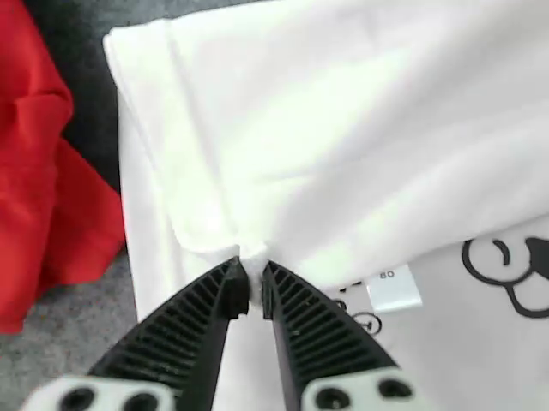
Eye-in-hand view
Depth reading at the spot at pixel (125, 60)?
Answer:
Approximately 12.5 centimeters
Depth reading at the spot at pixel (20, 336)?
Answer:
Approximately 15.5 centimeters
Depth reading at the spot at pixel (242, 110)?
Answer:
Approximately 12.7 centimeters
